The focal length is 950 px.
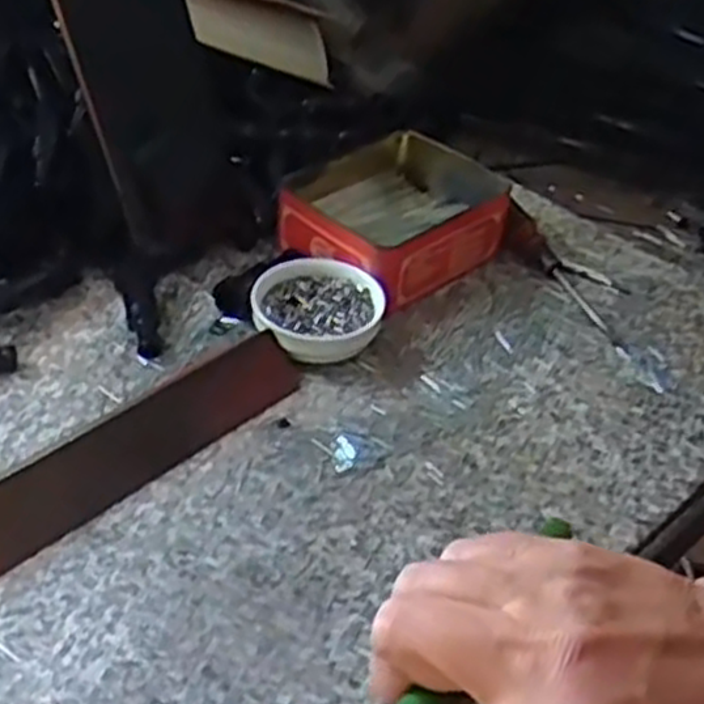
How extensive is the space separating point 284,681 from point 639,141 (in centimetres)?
56.6

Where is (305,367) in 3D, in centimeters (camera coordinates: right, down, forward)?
(-2.5, 0.8, 52.0)

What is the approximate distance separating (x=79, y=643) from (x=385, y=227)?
33.7 cm

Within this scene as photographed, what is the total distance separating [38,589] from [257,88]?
0.39 m

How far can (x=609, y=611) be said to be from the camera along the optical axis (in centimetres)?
26.2

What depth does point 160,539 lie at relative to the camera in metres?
0.43

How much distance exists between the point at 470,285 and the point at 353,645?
0.27m

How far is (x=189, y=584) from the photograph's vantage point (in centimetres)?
41.3

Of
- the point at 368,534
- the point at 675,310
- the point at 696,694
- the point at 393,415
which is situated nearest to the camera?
the point at 696,694

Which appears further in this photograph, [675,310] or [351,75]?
[351,75]

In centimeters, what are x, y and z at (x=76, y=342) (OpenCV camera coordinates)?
(-15.5, -0.6, 53.1)

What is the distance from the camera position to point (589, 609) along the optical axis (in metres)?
0.26

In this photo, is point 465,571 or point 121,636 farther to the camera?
point 121,636

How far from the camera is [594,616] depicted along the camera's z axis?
0.849 feet

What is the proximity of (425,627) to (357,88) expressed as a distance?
2.041 feet

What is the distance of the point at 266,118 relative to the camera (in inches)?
25.06

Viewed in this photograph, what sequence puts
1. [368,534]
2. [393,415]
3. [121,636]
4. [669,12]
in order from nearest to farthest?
[121,636] → [368,534] → [393,415] → [669,12]

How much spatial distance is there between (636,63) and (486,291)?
32.7 centimetres

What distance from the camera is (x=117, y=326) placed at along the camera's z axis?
54.1cm

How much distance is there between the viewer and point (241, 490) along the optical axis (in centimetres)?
45.7

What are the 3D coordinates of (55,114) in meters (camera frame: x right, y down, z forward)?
(-0.185, -0.148, 0.583)

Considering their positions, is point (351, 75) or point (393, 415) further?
point (351, 75)

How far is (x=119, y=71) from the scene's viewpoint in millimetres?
538
